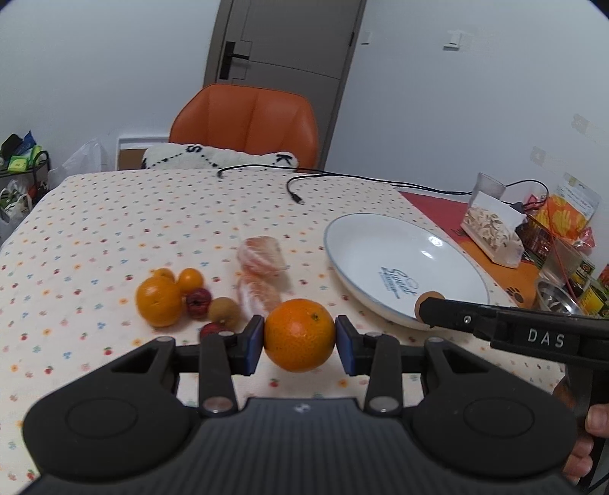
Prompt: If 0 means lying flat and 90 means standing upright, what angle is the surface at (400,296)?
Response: About 1°.

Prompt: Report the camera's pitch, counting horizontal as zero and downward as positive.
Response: About 32°.

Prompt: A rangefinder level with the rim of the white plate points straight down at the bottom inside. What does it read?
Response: About 3.3 centimeters.

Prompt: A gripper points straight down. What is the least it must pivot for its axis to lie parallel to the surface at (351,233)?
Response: About 50°.

